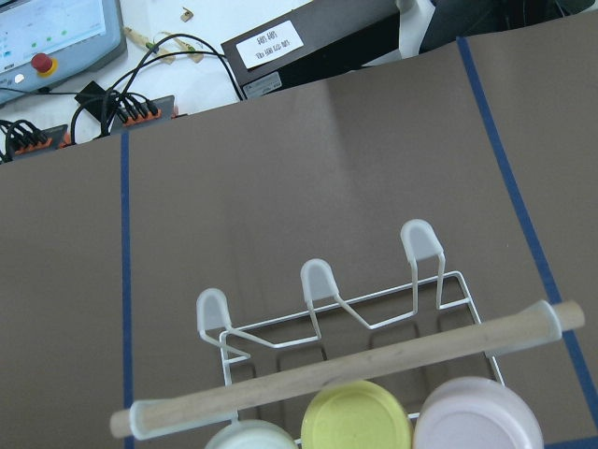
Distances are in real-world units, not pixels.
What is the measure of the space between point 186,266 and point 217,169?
0.364ft

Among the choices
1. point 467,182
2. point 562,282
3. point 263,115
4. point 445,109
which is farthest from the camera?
point 263,115

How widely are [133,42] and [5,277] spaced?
423 mm

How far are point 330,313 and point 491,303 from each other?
0.469 ft

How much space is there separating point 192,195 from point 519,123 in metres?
0.346

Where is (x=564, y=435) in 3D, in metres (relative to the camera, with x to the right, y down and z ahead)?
(0.208, 0.167, 0.338)

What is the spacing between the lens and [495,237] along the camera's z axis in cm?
39.9

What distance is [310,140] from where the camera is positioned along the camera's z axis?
1.535ft

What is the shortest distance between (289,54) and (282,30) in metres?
0.042

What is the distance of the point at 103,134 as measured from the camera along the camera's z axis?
569 millimetres

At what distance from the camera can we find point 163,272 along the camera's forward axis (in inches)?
17.66

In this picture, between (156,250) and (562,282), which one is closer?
(562,282)

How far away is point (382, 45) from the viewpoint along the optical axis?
23.18 inches

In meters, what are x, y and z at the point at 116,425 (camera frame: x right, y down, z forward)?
(-0.099, 0.109, 0.232)

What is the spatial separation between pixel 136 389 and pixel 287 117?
0.319 meters

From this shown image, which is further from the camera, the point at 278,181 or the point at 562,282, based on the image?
the point at 278,181

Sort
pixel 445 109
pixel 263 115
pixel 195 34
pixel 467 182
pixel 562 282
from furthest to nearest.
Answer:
1. pixel 195 34
2. pixel 263 115
3. pixel 445 109
4. pixel 467 182
5. pixel 562 282

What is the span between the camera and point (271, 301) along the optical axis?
0.416 m

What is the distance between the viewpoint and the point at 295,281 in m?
0.419

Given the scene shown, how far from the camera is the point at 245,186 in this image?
46.4 cm

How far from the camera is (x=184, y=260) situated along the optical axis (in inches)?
17.67

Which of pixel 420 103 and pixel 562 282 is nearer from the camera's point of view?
pixel 562 282

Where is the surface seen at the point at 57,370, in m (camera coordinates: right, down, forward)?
(-0.245, 0.149, 0.434)
